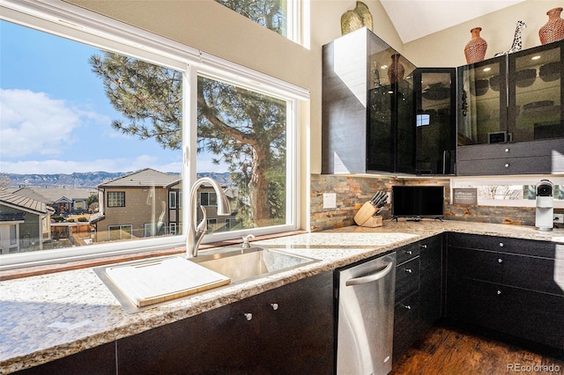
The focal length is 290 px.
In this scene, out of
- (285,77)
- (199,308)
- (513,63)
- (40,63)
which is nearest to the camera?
(199,308)

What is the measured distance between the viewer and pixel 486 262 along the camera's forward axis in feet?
7.53

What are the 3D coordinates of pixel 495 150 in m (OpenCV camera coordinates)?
(1.89, -0.32, 2.57)

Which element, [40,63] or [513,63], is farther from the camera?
[513,63]

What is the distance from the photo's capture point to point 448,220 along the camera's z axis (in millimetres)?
3062

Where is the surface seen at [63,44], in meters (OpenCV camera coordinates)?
(-0.97, -0.64, 1.30)

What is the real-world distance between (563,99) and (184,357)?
3.09 meters

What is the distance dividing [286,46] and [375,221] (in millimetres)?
1573

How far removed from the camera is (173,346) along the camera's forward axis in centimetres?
88

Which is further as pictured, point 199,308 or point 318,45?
point 318,45

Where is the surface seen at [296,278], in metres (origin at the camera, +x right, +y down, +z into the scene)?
(0.06, 0.38, 1.21)

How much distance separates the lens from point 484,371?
1.94 metres

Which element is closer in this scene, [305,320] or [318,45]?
[305,320]

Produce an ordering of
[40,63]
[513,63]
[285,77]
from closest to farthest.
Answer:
[40,63], [285,77], [513,63]

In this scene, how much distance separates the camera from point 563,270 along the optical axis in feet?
6.55

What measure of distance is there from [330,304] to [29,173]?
1.47m

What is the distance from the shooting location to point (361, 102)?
2.15m

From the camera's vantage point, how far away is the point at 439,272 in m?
2.47

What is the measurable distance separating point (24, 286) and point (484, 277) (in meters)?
2.84

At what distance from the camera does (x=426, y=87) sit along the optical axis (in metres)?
2.78

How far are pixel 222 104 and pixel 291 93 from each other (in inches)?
20.8

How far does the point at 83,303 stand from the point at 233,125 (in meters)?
1.32

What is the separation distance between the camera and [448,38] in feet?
10.3
